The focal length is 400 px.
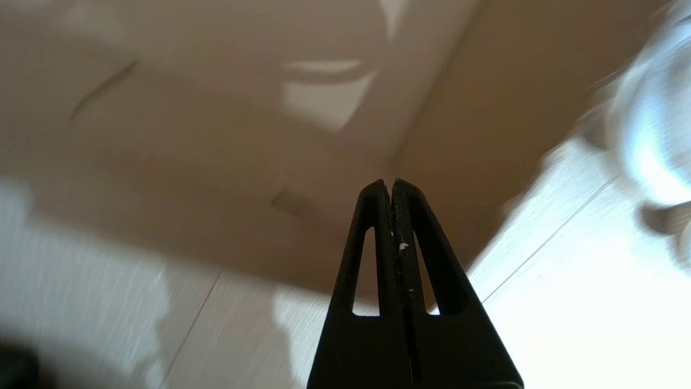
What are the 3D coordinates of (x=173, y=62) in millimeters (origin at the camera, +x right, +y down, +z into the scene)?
(-101, -77, 238)

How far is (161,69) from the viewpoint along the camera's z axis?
0.241 metres

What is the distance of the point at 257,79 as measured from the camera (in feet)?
0.794

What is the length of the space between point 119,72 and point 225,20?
2.98 inches

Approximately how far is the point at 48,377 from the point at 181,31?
0.322 metres

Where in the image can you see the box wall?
(207, 136)

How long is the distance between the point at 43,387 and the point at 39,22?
0.979ft

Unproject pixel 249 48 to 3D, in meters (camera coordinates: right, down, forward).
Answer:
(-0.055, -0.083, 0.230)

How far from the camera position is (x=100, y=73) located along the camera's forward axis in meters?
0.242

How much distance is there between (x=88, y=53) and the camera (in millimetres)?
235

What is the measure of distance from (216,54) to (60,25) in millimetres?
85

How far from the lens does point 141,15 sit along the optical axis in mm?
221

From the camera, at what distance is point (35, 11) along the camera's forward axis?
0.725 feet

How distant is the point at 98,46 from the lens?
0.233 meters

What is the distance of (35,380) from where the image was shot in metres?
0.331

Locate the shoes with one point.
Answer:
[683,124]
